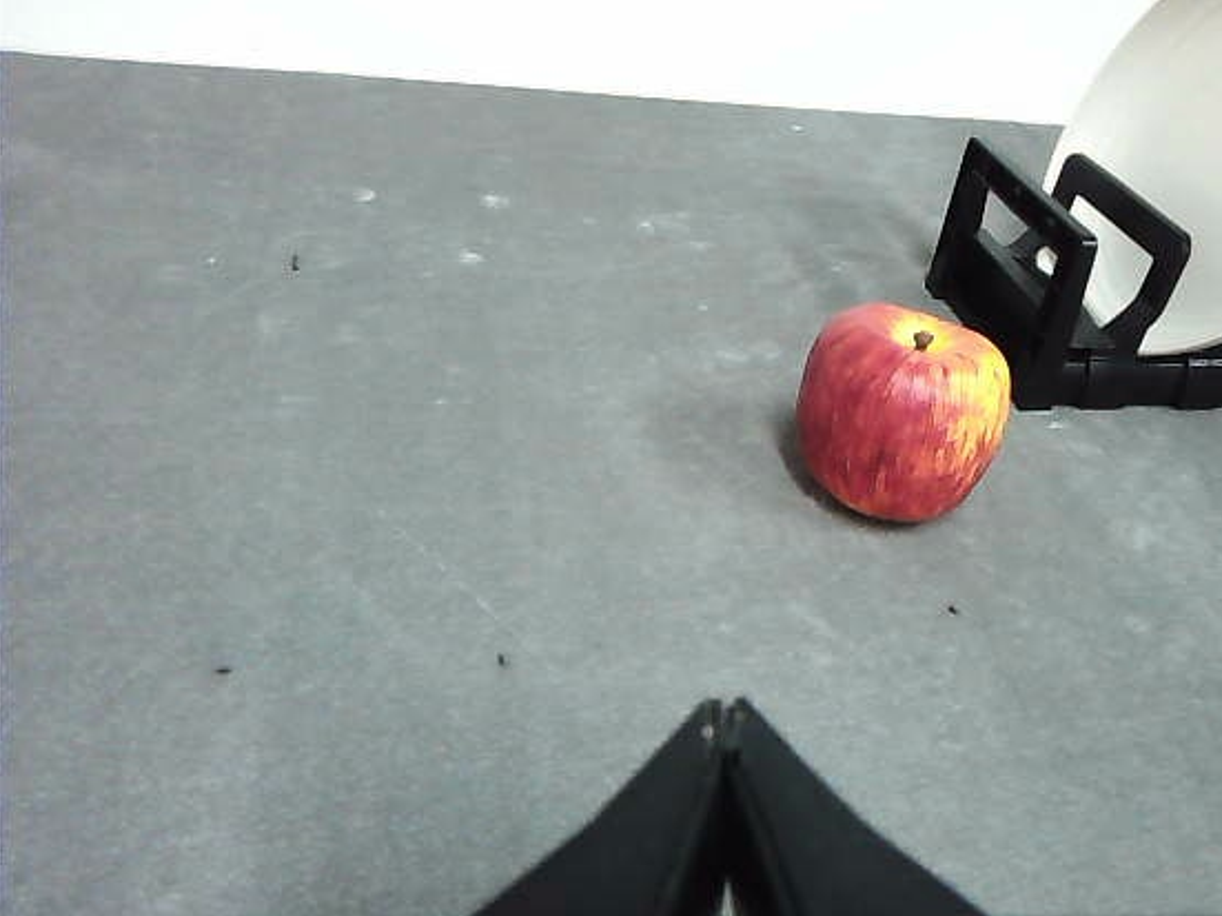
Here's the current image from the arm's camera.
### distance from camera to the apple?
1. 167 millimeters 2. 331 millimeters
2. 331 millimeters

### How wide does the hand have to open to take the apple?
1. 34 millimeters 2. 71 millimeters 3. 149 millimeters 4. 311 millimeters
2. 71 millimeters

